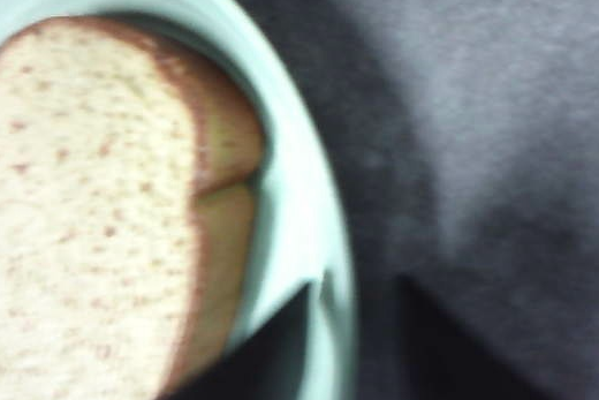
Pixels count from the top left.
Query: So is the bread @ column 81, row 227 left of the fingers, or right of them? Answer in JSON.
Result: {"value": "left"}
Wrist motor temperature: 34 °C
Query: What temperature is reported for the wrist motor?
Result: The reported wrist motor temperature is 34 °C.
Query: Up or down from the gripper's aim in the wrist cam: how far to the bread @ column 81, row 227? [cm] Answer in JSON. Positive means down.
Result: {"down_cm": -0.4}
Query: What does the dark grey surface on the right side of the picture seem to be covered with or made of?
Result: It seems to be made of fabric or a similar soft, textured material.
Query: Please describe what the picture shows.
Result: The picture shows sliced bread on a pale green plate, which rests on a dark grey surface, with the dark tips of a gripper visible at the bottom edge.
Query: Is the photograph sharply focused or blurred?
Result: The photograph is noticeably blurred.
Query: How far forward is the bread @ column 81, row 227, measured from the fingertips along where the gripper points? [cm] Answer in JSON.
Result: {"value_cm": 2.6}
